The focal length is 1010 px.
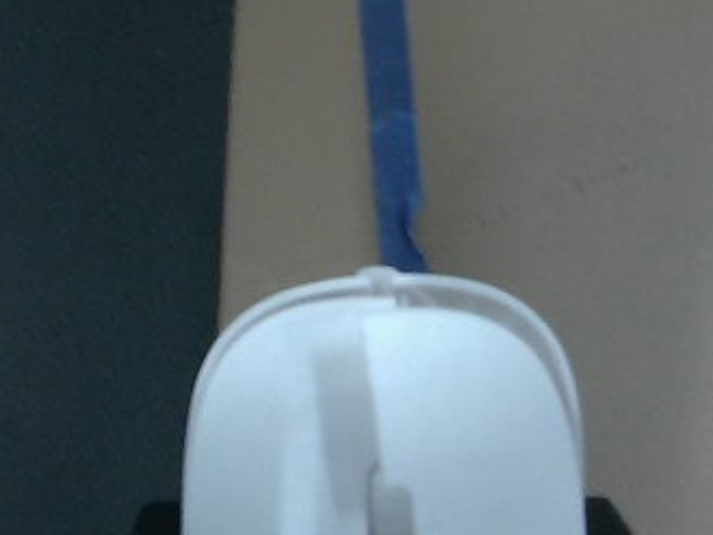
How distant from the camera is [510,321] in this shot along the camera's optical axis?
7.93 inches

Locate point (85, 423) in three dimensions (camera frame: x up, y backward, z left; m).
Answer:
(-0.033, -0.213, 0.057)

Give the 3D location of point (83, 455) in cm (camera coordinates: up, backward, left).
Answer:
(-4.0, -21.5, 5.8)

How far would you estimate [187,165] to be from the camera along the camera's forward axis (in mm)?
206

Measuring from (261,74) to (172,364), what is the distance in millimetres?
64

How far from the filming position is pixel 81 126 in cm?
20.2

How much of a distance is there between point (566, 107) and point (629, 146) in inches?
0.64

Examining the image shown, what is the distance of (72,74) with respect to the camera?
200 mm

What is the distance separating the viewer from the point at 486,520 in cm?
14.1

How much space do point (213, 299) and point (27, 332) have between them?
0.039 m

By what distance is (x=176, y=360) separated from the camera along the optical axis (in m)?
0.213

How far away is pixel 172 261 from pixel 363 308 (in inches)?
3.08

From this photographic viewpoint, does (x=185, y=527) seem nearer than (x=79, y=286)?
Yes

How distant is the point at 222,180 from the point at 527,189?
0.065 metres

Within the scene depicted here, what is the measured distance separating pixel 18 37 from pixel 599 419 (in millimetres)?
148

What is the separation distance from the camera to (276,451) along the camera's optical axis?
0.462ft

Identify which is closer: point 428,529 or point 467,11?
point 428,529

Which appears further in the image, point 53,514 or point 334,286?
point 53,514

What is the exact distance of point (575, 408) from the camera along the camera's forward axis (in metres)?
0.220

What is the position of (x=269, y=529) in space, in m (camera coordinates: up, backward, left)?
(-0.036, -0.141, 0.012)

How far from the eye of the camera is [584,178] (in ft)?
0.715
